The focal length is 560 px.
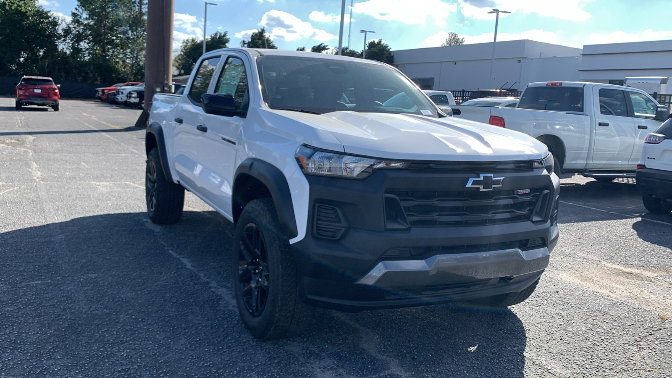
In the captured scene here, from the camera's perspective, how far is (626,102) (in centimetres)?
1006

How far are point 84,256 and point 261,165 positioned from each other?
246 cm

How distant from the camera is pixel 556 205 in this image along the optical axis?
3469mm

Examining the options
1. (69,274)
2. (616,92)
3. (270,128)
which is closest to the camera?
(270,128)

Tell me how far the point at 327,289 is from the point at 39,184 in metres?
6.60

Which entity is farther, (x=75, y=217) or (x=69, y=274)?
(x=75, y=217)

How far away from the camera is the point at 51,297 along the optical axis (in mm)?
3916

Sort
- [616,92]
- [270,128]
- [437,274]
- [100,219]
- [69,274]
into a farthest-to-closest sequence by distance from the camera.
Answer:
1. [616,92]
2. [100,219]
3. [69,274]
4. [270,128]
5. [437,274]

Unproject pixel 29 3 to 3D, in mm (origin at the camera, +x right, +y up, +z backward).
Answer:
(-28331, 17162, -51281)

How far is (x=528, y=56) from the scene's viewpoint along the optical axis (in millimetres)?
46250

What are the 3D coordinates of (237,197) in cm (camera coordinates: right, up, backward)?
(-67, -6, -375)

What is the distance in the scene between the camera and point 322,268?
284cm

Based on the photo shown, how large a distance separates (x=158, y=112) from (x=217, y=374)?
371cm

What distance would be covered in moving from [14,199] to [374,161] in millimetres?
5872

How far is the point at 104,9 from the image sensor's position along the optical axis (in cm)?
5466

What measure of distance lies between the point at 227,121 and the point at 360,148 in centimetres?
154

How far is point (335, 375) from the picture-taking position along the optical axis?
3025 mm

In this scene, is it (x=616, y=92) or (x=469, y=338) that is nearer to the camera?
(x=469, y=338)

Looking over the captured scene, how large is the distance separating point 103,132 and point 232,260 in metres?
14.3

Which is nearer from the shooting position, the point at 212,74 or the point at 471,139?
the point at 471,139

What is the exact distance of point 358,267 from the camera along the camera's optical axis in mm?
2795

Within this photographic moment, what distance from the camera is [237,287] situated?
3.61 m

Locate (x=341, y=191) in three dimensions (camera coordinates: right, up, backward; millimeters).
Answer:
(27, -14, -2818)
